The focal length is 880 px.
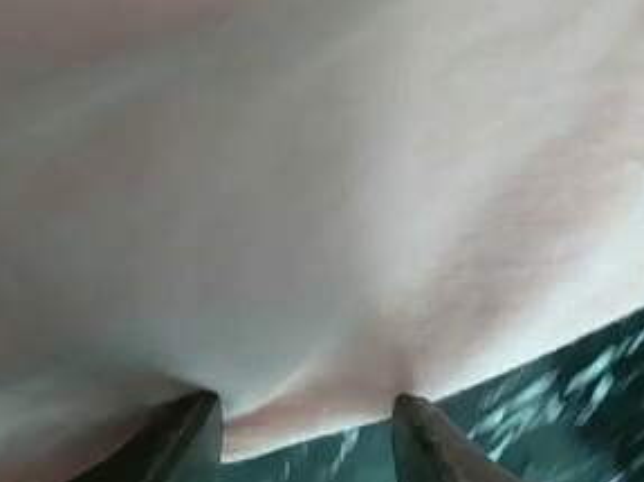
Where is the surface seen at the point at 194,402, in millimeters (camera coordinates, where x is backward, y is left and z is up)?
(-132, 20, -25)

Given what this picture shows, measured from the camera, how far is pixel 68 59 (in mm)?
84

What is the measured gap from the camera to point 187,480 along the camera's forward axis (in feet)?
0.385

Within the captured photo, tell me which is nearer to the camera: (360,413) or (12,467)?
(12,467)

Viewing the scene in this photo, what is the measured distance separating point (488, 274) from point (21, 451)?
0.080 metres

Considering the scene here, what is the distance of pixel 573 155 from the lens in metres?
0.135

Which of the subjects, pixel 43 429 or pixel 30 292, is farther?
pixel 43 429

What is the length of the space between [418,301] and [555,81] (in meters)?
0.044

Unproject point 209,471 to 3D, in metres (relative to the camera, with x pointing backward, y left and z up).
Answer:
(-0.140, 0.018, -0.038)

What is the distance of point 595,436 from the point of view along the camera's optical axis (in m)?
0.280

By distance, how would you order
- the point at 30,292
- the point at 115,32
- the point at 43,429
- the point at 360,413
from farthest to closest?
1. the point at 360,413
2. the point at 43,429
3. the point at 30,292
4. the point at 115,32

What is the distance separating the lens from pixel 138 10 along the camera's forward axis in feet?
0.271

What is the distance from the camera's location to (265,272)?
0.398ft

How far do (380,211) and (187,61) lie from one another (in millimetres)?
42

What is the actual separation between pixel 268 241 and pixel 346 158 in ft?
0.051

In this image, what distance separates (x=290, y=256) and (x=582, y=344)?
0.108 meters

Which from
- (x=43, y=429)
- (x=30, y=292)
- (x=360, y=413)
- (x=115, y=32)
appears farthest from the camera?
(x=360, y=413)

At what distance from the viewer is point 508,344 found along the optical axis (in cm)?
17.0

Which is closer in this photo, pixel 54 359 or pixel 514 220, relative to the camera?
pixel 54 359

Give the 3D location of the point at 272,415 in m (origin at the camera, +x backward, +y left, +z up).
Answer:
(-0.155, 0.009, -0.031)

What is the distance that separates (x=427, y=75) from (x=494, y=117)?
0.015 meters

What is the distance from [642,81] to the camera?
129 millimetres

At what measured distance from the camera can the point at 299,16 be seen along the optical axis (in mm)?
92
